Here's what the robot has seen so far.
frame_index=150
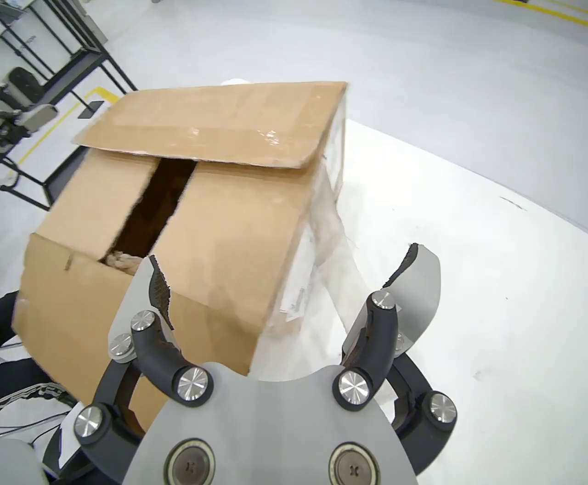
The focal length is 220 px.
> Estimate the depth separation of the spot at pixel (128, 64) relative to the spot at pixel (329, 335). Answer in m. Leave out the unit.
2.09
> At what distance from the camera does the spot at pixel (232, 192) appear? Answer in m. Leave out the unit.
0.19
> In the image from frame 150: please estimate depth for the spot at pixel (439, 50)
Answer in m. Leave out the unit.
1.31
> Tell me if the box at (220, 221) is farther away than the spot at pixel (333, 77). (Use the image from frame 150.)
No.
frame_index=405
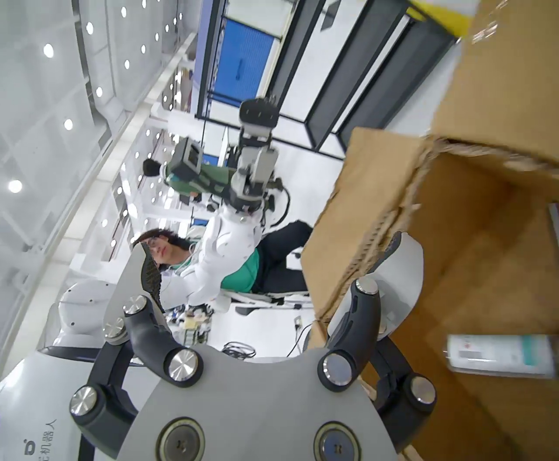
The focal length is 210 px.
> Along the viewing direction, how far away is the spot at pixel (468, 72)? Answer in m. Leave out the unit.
0.12
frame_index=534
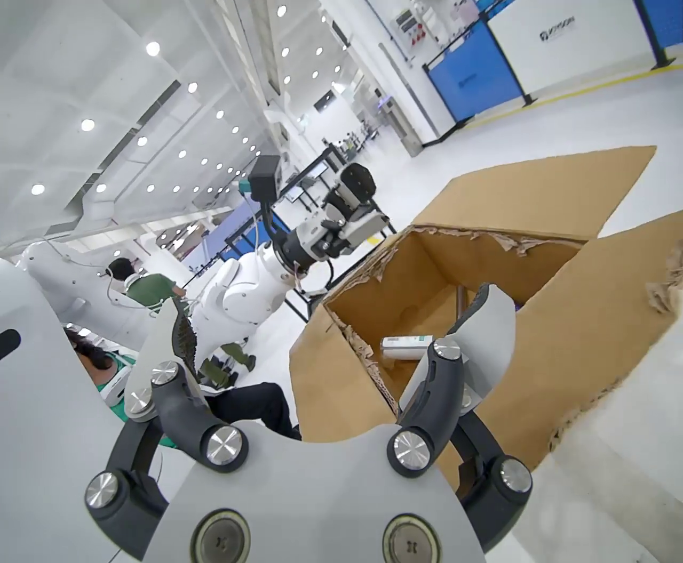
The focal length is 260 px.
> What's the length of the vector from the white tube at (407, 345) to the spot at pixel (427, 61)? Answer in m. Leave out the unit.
4.96
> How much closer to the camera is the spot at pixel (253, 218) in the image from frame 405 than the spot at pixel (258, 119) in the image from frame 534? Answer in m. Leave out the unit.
5.49
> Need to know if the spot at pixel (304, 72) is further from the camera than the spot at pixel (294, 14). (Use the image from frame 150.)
No.
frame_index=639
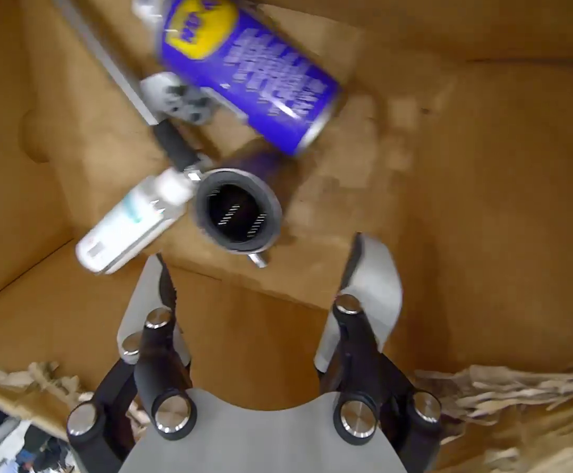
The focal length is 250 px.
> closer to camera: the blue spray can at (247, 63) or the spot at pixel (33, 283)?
blue spray can at (247, 63)
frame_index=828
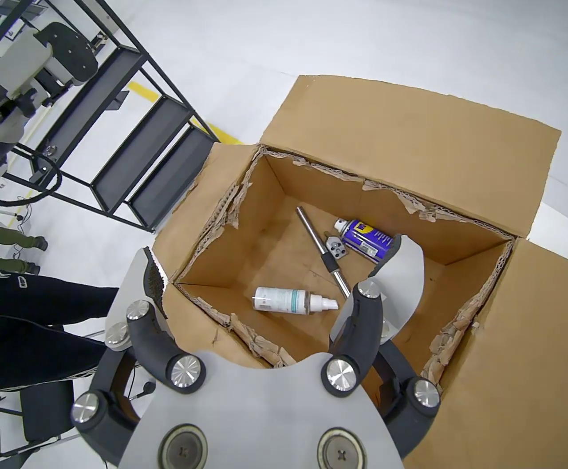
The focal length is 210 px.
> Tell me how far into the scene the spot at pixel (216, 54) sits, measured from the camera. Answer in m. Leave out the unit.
1.86
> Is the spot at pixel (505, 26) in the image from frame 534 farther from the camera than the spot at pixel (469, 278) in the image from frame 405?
Yes.
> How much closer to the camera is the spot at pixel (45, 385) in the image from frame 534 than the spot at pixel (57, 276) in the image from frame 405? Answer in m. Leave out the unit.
3.17
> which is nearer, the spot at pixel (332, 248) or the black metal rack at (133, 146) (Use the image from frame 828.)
spot at pixel (332, 248)
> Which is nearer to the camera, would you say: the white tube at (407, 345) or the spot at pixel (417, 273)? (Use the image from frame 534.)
white tube at (407, 345)
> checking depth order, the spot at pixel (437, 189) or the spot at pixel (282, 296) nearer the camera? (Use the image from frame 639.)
spot at pixel (437, 189)
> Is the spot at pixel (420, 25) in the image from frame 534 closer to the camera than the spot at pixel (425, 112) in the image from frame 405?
No.
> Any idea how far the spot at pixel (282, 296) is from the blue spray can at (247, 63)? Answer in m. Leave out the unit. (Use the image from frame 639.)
0.20
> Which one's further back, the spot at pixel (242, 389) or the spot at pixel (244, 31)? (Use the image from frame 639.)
spot at pixel (242, 389)
